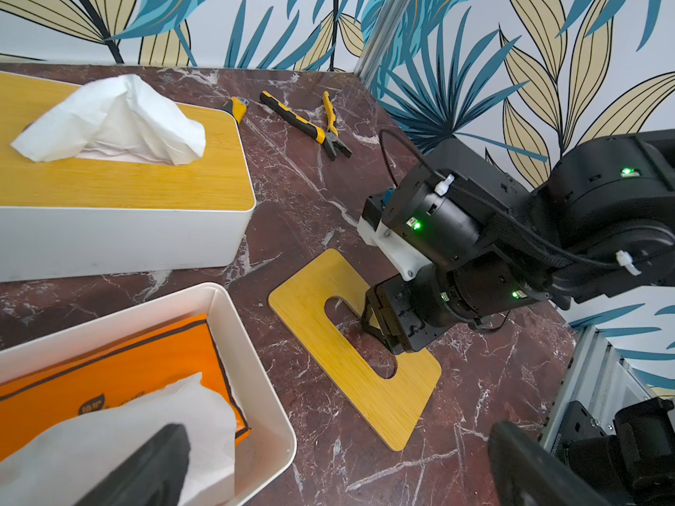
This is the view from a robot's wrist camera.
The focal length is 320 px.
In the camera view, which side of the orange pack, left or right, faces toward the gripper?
Right
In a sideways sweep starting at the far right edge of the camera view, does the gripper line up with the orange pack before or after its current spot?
After
